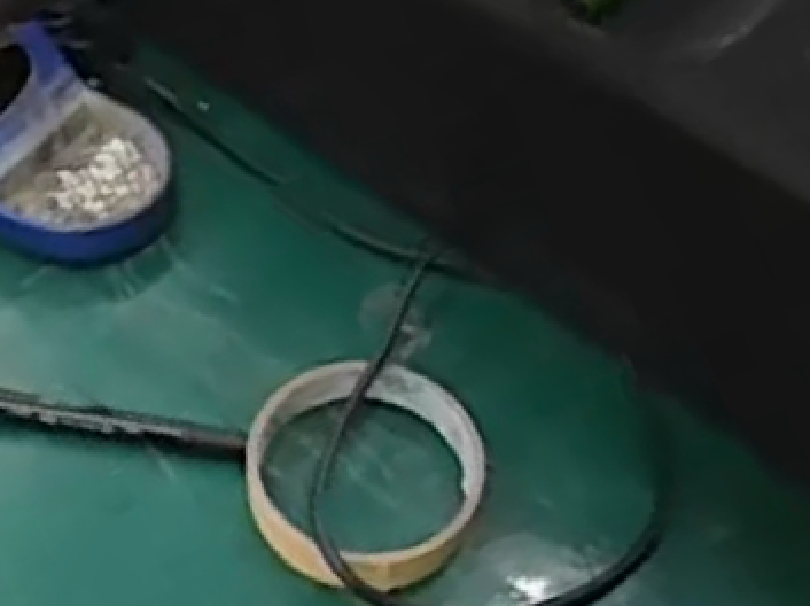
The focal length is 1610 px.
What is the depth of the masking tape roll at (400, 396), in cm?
56.1
